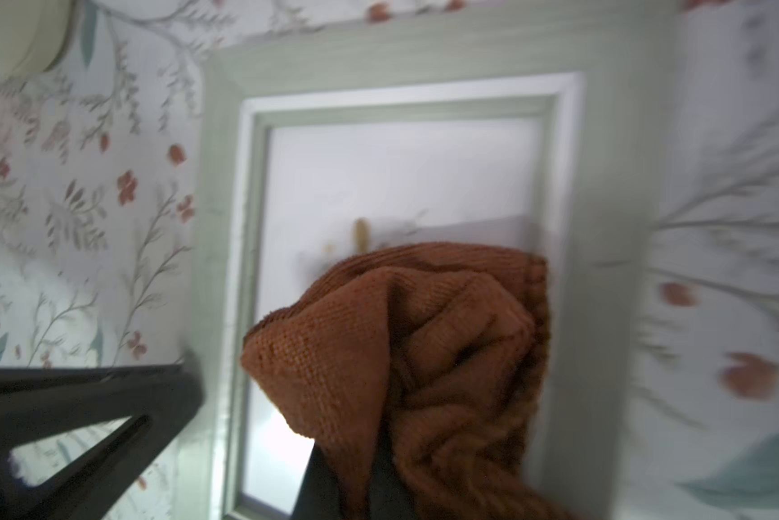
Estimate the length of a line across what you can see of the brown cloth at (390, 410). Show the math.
Actual size: about 7.1 cm
Edges: (292, 428), (541, 384)
Apparent size = sqrt((541 - 292)^2 + (428 - 384)^2) = 253 px
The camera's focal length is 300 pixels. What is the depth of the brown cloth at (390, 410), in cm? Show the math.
Depth = focal length * actual size / apparent size = 300 * 7.1 / 253 = 8.4 cm
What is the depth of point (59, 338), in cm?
19.0
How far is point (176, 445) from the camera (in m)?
0.156
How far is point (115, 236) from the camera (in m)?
0.170
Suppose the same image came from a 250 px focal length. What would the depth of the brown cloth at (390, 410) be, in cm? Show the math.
Depth = focal length * actual size / apparent size = 250 * 7.1 / 253 = 7.0 cm
